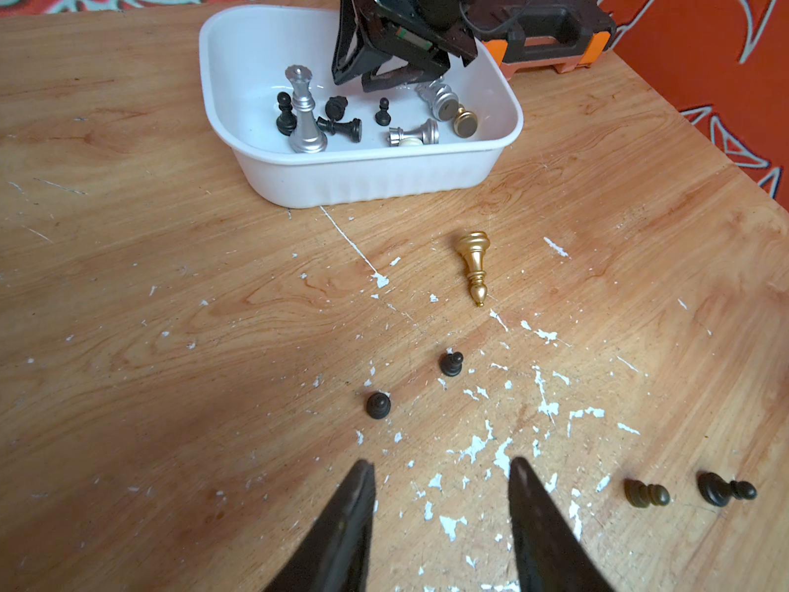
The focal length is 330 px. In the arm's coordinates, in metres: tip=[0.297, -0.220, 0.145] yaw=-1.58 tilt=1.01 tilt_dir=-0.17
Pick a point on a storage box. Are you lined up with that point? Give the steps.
Storage box: at (371, 179)
Where the gripper would land if lowered vertically: (390, 483)
Offset right in the image ≈ -0.033 m
Offset up in the image ≈ 0.195 m
Image right, in the arm's axes = (cos(yaw), sin(yaw)) = (cos(-1.58), sin(-1.58)) = (-0.009, -1.000)
Image up, in the arm's axes = (-sin(yaw), cos(yaw)) = (1.000, -0.009)
Move = offset right · image right + offset up · image up = -0.033 · (-0.009, -1.000) + 0.195 · (1.000, -0.009) = (0.195, 0.031) m
New position = tip + move = (0.297, -0.220) + (0.195, 0.031) = (0.492, -0.189) m
Distance to move = √(0.195² + 0.031²) = 0.197 m
Lined up (within 0.02 m)? 0.197 ≥ 0.02, so no
